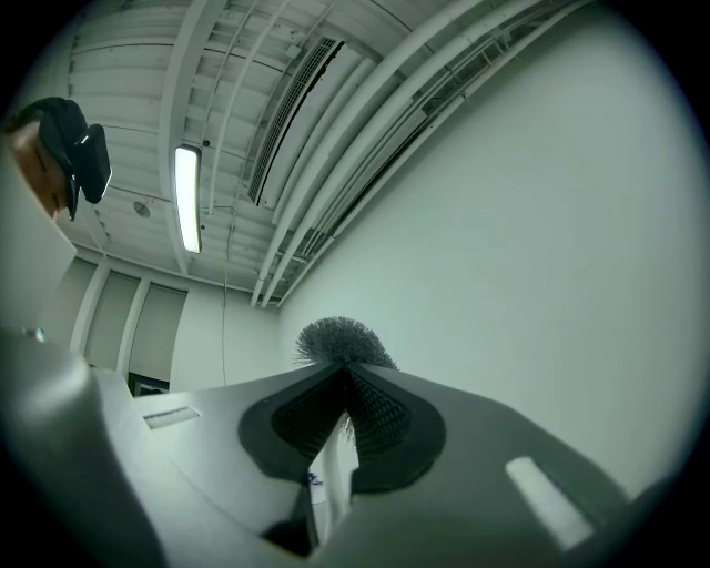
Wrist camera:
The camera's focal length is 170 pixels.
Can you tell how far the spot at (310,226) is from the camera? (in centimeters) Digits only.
135.5
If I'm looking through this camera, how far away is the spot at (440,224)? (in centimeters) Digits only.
72.4
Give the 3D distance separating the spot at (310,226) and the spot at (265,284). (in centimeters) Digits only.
139.3
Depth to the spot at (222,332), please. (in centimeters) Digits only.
204.9
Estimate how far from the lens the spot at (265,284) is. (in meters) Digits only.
2.276
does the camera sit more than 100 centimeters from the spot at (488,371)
no
